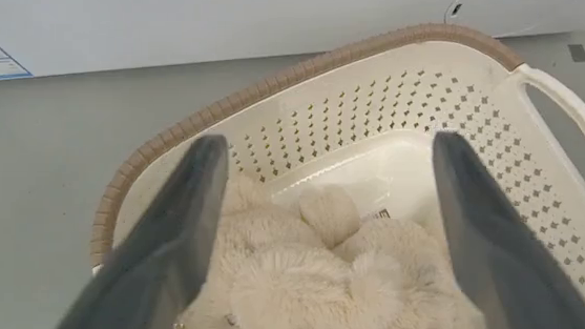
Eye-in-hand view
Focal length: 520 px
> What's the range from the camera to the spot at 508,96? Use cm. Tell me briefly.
The depth is 35.1 cm.
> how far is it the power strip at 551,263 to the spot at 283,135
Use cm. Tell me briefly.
The camera can't see the power strip from here.
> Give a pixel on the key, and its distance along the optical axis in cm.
The camera can't see the key from here.
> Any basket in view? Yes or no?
Yes
